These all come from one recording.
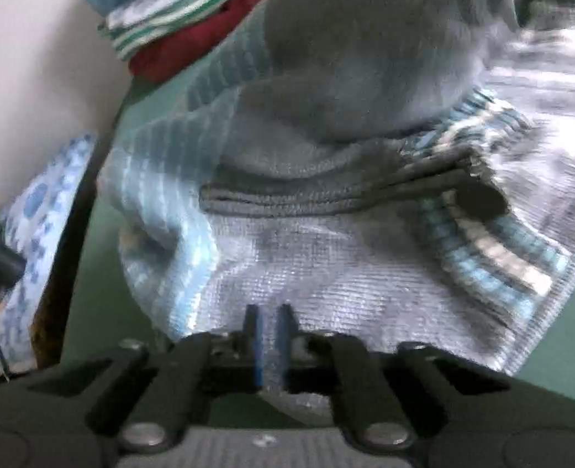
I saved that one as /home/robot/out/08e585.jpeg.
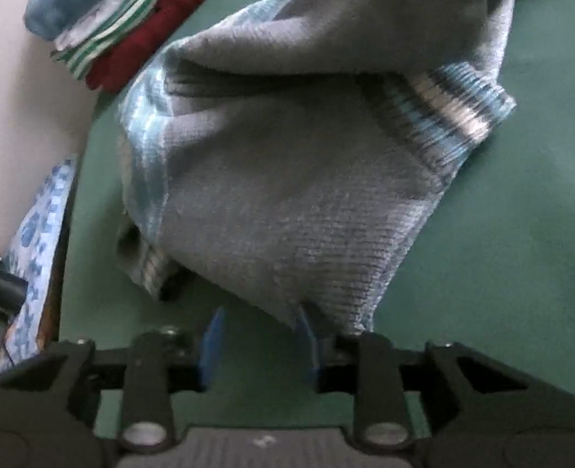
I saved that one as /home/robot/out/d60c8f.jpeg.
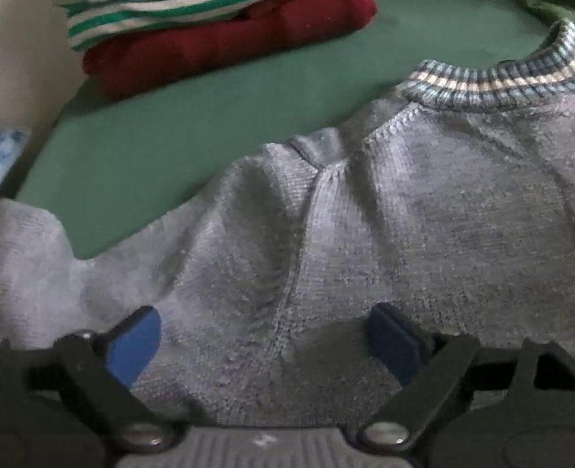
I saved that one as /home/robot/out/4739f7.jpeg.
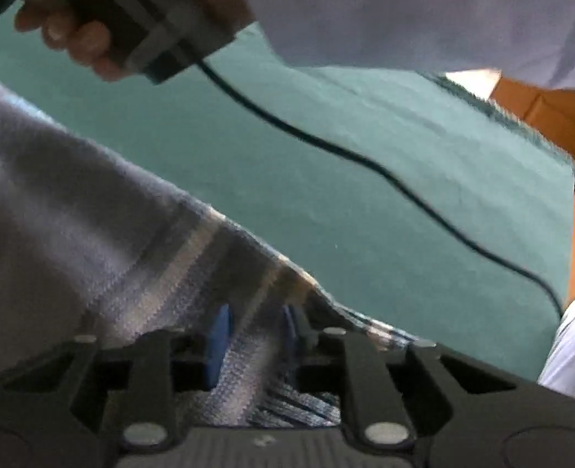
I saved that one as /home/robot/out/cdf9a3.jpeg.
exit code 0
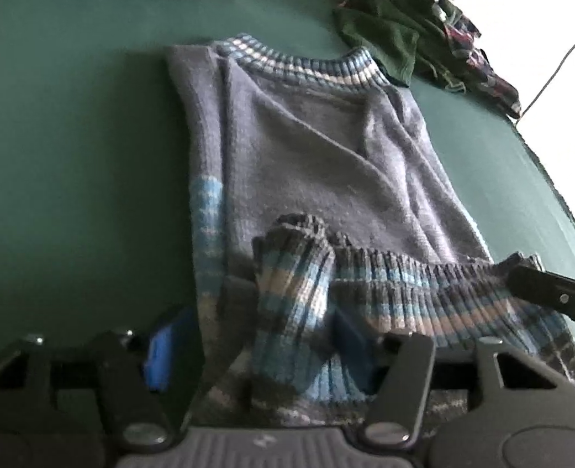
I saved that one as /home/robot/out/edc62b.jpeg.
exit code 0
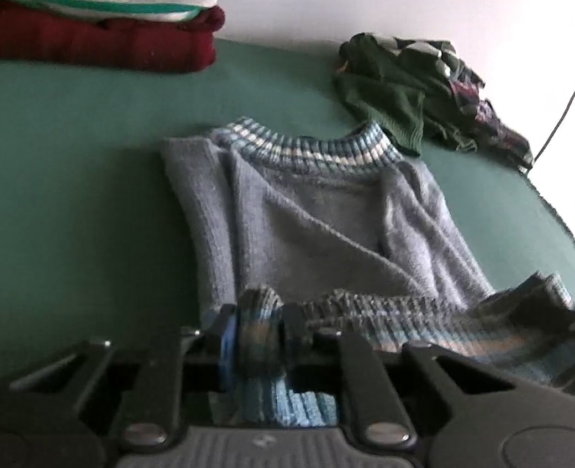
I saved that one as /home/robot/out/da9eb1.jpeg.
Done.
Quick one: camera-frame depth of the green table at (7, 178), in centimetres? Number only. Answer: 21.3
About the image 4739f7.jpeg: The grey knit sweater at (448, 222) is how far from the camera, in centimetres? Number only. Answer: 18.0
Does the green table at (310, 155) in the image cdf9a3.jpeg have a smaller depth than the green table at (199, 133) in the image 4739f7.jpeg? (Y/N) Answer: Y
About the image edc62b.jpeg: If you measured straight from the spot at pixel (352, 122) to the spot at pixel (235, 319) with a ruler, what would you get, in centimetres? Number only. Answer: 20.4
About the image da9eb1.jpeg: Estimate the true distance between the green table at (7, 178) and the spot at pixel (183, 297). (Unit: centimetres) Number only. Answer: 14.0
